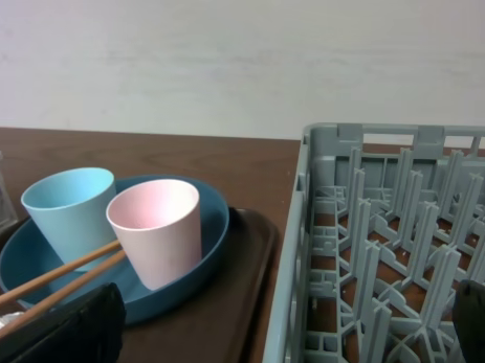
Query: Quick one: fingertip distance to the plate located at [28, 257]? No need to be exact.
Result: About 316 mm
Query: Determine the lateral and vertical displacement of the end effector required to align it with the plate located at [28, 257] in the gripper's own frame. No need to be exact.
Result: Left by 232 mm, then down by 116 mm
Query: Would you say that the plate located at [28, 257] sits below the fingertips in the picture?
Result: No
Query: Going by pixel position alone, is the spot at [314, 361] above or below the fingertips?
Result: Below
